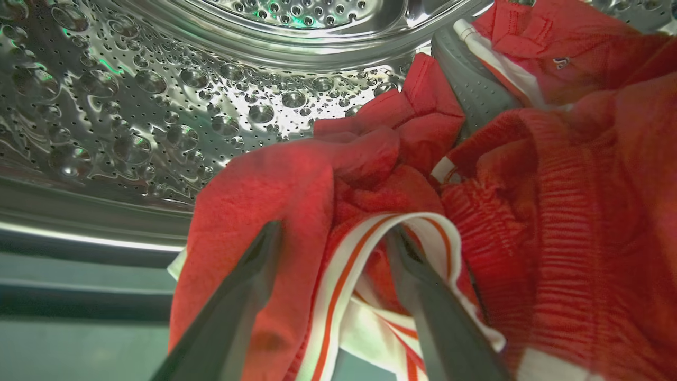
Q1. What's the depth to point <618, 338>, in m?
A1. Roughly 0.062 m

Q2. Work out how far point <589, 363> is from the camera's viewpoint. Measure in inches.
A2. Roughly 2.5 in

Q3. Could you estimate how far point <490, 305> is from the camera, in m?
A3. Roughly 0.094 m

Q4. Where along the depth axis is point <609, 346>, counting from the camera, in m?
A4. Roughly 0.063 m

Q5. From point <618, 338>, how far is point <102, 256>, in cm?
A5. Roughly 18.9 cm

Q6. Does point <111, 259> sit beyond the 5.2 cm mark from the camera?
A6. Yes

